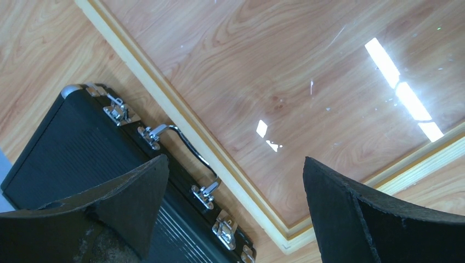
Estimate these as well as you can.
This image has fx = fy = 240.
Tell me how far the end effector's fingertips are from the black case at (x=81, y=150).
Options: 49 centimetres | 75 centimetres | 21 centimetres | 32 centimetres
21 centimetres
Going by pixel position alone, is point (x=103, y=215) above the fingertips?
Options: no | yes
no
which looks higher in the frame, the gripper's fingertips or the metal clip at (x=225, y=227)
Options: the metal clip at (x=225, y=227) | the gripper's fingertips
the gripper's fingertips
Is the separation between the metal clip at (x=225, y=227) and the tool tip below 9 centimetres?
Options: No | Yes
No
